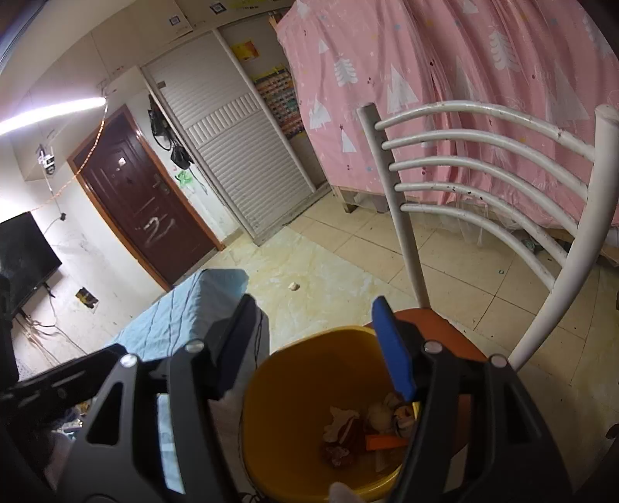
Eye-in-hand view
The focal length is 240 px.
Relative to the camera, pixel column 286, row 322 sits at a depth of 4.2 feet.
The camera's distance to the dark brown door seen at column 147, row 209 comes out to 6.9 feet.
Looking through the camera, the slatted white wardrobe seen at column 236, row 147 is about 6.0 feet away.
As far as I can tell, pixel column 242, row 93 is 5.5 feet from the camera.
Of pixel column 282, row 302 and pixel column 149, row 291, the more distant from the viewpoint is pixel column 149, row 291.
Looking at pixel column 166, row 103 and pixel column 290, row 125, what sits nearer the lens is pixel column 166, row 103.
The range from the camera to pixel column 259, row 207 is 6.8 feet.
